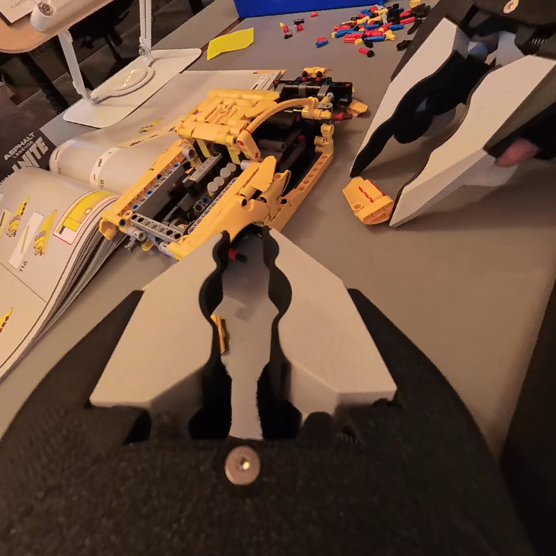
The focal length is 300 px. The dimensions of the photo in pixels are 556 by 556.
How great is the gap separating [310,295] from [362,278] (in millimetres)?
107

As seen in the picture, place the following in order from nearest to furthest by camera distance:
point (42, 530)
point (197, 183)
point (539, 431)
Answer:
point (42, 530) < point (539, 431) < point (197, 183)

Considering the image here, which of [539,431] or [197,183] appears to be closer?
[539,431]

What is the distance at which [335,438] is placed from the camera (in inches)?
2.44

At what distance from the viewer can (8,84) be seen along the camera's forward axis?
260.3cm

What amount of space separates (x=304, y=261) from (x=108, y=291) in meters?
0.193

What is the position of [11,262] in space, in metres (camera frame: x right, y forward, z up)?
(-0.252, 0.255, 0.015)

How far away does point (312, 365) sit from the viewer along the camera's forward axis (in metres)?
0.073

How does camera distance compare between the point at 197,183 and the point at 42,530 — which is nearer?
the point at 42,530

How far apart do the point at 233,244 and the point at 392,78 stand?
0.523 feet

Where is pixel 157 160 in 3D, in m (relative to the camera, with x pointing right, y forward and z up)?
(-0.102, 0.232, 0.099)

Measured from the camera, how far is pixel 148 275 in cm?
23.1

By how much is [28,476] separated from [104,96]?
0.571m

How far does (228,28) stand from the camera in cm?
50.1

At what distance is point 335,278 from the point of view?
4.03 inches

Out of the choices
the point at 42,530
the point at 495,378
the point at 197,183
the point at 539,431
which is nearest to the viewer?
the point at 42,530

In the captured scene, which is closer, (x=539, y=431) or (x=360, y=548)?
(x=360, y=548)

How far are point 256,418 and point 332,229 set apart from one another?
13.3 centimetres

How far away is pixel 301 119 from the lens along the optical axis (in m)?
0.240

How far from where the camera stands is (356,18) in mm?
384

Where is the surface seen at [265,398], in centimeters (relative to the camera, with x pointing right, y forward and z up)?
(-0.8, 16.7, -6.5)

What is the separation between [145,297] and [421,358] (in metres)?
0.078

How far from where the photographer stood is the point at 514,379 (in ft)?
0.497
